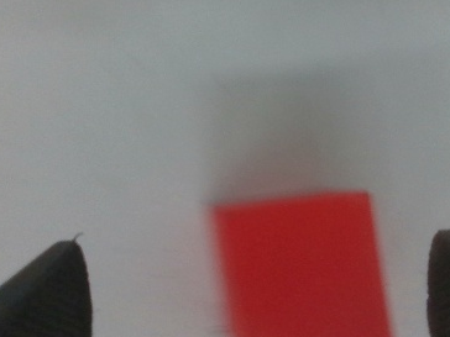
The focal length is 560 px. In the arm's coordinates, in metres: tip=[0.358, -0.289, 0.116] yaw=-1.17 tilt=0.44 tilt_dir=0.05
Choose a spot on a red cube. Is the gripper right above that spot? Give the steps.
Red cube: pixel (299, 258)
Where the gripper would land: (228, 244)
Gap right in the picture: about 0.022 m
Gap up in the picture: about -0.005 m
Picture right, in the arm's axes = (cos(yaw), sin(yaw)) = (cos(-1.17), sin(-1.17)) = (0.390, -0.921)
Picture up, in the arm's axes = (-sin(yaw), cos(yaw)) = (0.921, 0.390)
Move = gap right * picture right + gap up * picture up = 0.022 * (0.390, -0.921) + (-0.005) * (0.921, 0.390) = (0.004, -0.022) m
Target = tip + move = (0.358, -0.289) + (0.004, -0.022) = (0.362, -0.311) m
Length of the move = sqrt(0.004^2 + (-0.022)^2) = 0.022 m
Lined up (within 0.02 m)? 0.022 >= 0.02, so no
